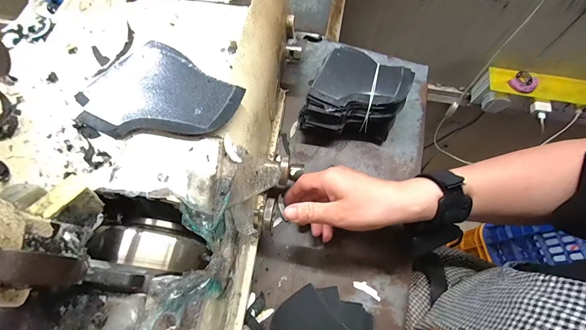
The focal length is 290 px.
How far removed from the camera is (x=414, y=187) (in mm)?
272

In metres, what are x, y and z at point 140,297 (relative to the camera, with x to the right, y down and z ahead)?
(-0.103, 0.091, 0.199)

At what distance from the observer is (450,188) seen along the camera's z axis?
26.1 centimetres

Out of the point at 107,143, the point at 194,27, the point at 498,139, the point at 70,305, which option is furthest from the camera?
the point at 498,139

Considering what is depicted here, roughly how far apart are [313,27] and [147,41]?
0.913 ft

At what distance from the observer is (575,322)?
0.15 m

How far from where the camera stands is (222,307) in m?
0.25

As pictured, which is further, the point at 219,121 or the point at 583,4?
the point at 583,4

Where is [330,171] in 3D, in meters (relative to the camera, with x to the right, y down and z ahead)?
(0.039, 0.007, 0.293)

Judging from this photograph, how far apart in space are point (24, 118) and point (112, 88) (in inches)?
2.81

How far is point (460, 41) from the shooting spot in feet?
2.03

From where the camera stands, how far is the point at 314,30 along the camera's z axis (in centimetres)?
48.0

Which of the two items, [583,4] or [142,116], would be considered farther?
[583,4]

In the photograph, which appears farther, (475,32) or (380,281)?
(475,32)

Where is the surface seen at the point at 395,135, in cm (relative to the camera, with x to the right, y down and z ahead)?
(15.1, -4.3, 41.6)

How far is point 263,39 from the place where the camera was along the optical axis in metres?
0.33

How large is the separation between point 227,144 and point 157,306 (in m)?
0.13

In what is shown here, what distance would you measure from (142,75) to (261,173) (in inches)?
5.57

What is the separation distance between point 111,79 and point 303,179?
20.5 cm

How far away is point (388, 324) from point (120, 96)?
358 millimetres

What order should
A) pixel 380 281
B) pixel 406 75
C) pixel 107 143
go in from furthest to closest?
pixel 406 75 → pixel 380 281 → pixel 107 143

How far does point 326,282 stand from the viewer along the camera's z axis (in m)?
0.34

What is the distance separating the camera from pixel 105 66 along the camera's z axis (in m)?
0.28
